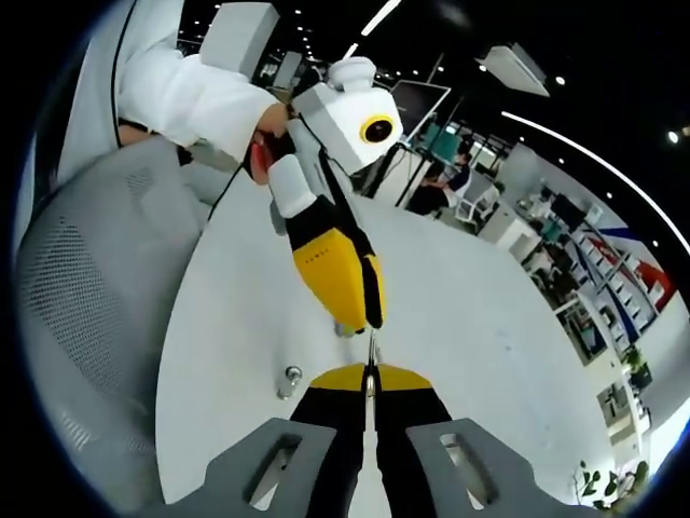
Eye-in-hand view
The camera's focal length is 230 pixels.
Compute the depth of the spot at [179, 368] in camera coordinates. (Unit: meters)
0.157 meters
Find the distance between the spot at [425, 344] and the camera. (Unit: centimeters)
32.1 centimeters
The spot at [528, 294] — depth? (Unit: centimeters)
69.8 centimeters
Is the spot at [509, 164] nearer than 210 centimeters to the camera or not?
No
